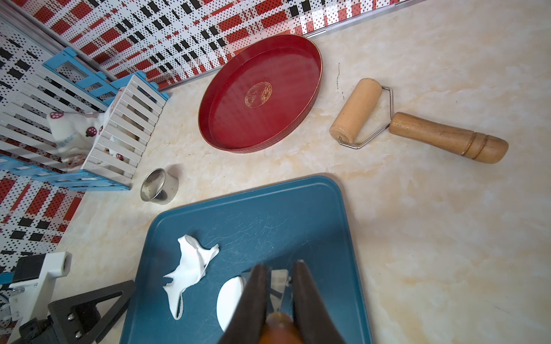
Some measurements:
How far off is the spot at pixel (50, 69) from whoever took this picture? ~561mm
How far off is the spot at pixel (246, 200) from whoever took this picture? ~335mm
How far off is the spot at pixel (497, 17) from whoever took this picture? ~295mm
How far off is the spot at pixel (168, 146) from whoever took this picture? ~508mm
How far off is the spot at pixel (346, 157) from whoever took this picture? ~299mm
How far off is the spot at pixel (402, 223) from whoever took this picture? ~235mm
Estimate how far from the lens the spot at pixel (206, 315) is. ~279mm
